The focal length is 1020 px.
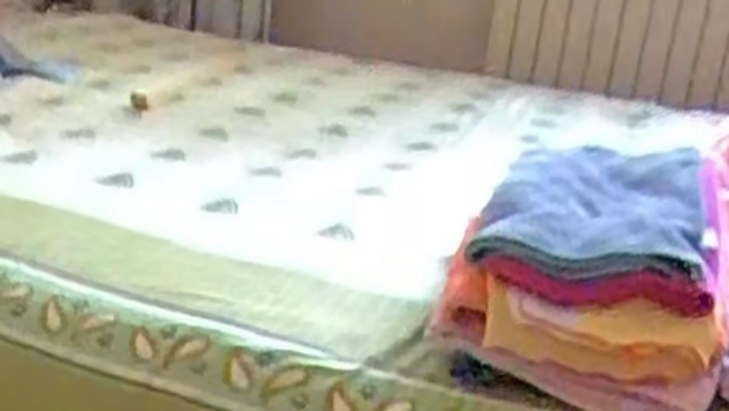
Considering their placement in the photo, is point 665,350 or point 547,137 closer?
point 665,350

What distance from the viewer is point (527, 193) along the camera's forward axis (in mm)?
954

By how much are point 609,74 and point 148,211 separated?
1.257 m

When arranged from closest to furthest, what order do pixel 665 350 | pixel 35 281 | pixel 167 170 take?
1. pixel 665 350
2. pixel 35 281
3. pixel 167 170

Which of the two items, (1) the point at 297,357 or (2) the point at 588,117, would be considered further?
(2) the point at 588,117

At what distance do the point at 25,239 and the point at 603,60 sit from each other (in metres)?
1.427

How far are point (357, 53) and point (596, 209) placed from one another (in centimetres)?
139.4

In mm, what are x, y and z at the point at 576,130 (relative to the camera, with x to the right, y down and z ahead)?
(363, -128, 1769)

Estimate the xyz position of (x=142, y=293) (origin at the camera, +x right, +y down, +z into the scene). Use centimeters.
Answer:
(-21.5, 8.5, 98.6)

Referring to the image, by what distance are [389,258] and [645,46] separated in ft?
3.418

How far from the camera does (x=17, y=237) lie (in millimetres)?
1119

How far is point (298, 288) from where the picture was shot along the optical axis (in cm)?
100.9

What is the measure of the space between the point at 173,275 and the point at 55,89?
86.9 cm

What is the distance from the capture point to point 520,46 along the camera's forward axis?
201.8 cm

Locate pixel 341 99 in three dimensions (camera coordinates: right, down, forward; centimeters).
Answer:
(-3.9, -17.9, 172.7)

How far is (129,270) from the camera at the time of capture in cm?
102.0

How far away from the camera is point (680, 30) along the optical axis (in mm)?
2238

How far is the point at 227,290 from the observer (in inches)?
39.59

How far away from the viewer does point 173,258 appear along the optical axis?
3.520ft

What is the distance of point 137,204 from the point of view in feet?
4.146

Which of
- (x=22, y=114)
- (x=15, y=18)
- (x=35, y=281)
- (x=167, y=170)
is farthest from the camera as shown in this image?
(x=15, y=18)

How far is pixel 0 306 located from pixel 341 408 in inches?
14.09

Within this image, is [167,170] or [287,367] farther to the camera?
[167,170]
